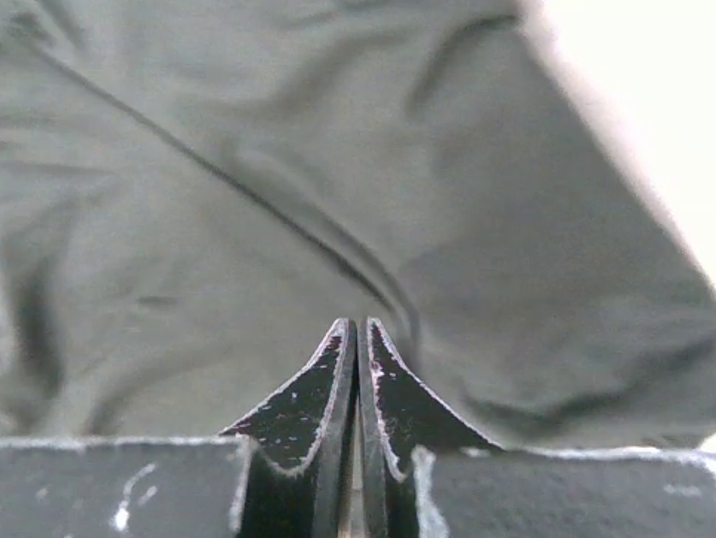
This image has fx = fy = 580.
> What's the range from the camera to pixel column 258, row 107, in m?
about 0.162 meters
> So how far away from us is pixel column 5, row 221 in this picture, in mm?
about 201 millimeters
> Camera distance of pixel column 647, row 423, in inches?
about 6.7 inches
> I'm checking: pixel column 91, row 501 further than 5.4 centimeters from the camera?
no
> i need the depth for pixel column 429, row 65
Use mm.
about 146 millimeters
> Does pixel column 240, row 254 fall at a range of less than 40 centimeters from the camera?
yes
